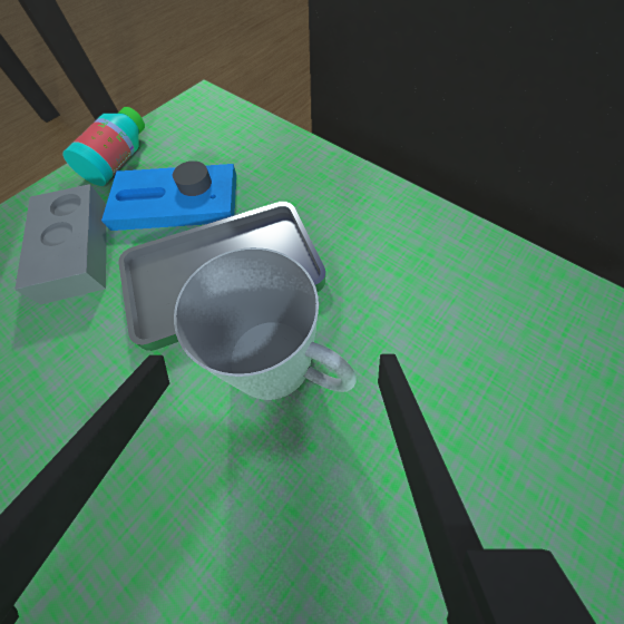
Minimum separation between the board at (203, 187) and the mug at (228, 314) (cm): 13.4 centimeters
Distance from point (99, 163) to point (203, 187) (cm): 12.7 centimeters
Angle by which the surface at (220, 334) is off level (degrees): 86 deg
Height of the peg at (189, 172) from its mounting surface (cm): 1.6 centimeters
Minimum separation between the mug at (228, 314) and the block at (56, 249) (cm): 15.3 centimeters
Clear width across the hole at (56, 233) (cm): 3.1 centimeters
